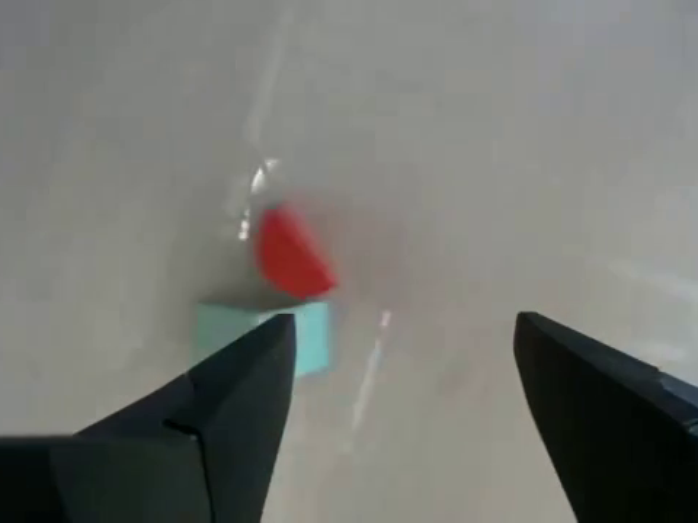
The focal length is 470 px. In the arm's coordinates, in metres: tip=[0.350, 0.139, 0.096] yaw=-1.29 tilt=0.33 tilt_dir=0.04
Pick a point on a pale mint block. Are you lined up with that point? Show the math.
Pale mint block: pixel (224, 321)
Going straight down, the gripper lands at: (377, 290)
Gap right in the image ≈ -0.065 m
Gap up in the image ≈ -0.012 m
Image right, in the arm's axes = (cos(yaw), sin(yaw)) = (cos(-1.29), sin(-1.29)) = (0.277, -0.961)
Image up, in the arm's axes = (-sin(yaw), cos(yaw)) = (0.961, 0.277)
Move = gap right × image right + gap up × image up = -0.065 × (0.277, -0.961) + (-0.012) × (0.961, 0.277) = (-0.030, 0.059) m
Goal = tip + move = (0.350, 0.139) + (-0.030, 0.059) = (0.320, 0.198) m
Distance to move = √((-0.030)² + 0.059²) = 0.066 m
Lined up (within 0.02 m)? 0.066 ≥ 0.02, so no
